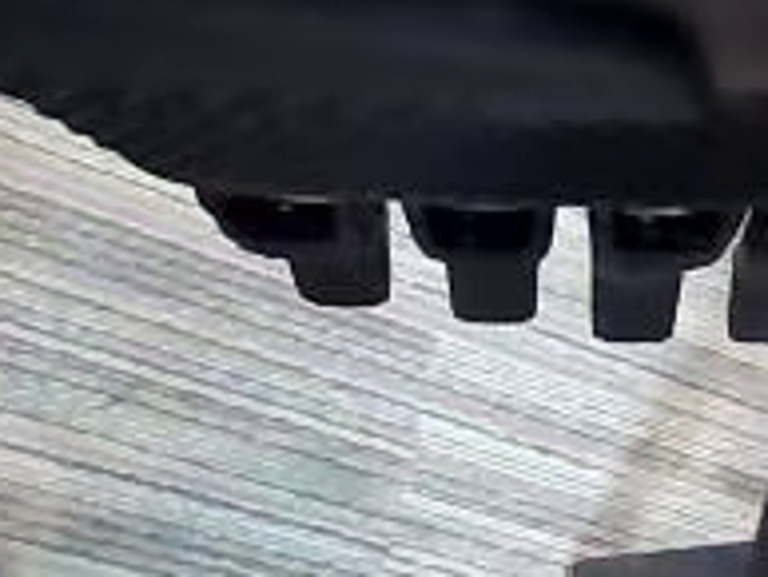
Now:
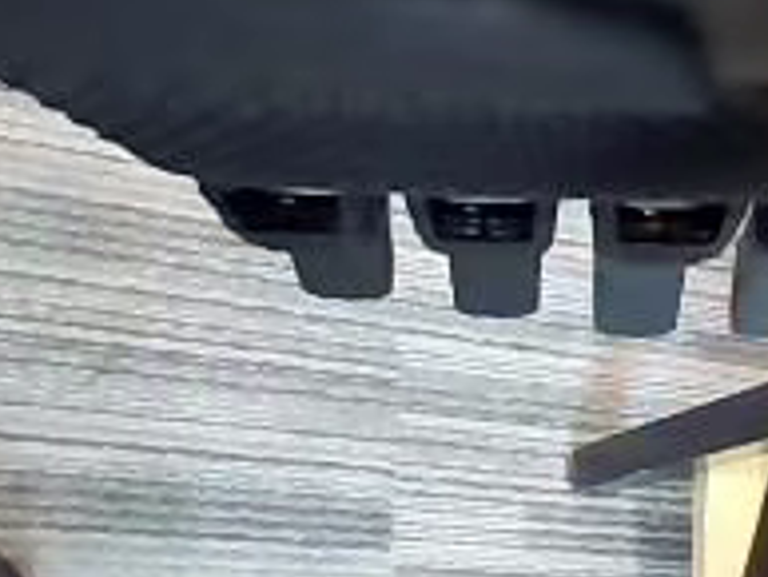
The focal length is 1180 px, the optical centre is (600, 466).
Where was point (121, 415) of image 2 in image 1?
[126, 445]
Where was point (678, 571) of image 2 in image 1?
out of view
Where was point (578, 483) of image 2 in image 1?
out of view
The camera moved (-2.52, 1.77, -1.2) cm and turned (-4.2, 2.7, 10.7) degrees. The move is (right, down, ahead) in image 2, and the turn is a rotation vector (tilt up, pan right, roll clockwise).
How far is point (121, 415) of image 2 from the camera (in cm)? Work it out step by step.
Match in image 1: (126, 445)
Lens distortion: small
Without the rotation = (126, 445) rotated by (4.2, -2.7, -10.7) degrees = (56, 453)
Disparity in x = 56 − 121 = -65 px
Pixels from centre = 56 − 600 = -544 px
Depth = (focal length × move right − pixels from centre × move ahead) / disparity = (1180 × (-2.52) − (-544) × (-1.2)) / (-65) = (-2973.6 − 652.8) / (-65) = -3626.4 / (-65) = 55.8 cm
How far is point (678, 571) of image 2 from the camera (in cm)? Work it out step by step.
Match in image 1: out of view, so can't triangulate
Estimated depth ≈ 66.0 cm
